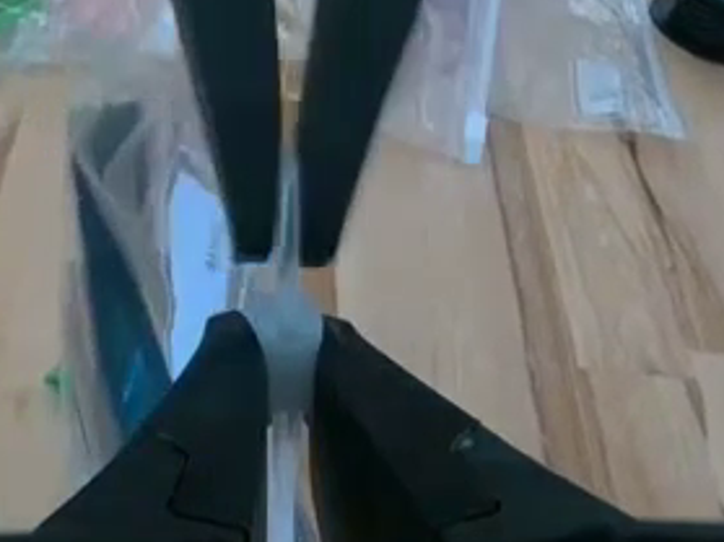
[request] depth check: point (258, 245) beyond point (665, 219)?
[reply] No.
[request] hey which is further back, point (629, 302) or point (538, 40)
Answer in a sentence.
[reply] Of point (629, 302) and point (538, 40), the one farther from the camera is point (538, 40).
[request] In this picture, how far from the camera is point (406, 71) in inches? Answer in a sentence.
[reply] The range from the camera to point (406, 71) is 15.6 inches.
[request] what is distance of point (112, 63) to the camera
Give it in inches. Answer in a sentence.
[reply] The range from the camera to point (112, 63) is 14.3 inches.
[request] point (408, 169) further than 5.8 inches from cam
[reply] Yes.
